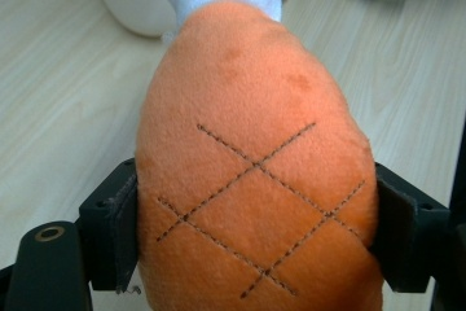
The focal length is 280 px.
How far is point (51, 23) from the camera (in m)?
0.208
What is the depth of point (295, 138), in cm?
6.4
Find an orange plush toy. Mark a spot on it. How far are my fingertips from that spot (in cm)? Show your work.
Where the fingertips would meet: pixel (246, 174), depth ≈ 11.4 cm
Orange plush toy: pixel (255, 165), depth ≈ 6.3 cm
Ahead = object depth − fingertip depth = 6.3 − 11.4 = -5.1 cm
Right of the fingertips ≈ -0.2 cm
Down from the fingertips ≈ -0.5 cm
Distance = √(ahead² + right² + down²) = √((-5.1)² + (-0.2)² + (-0.5)²) = 5.1 cm
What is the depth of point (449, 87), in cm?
23.5
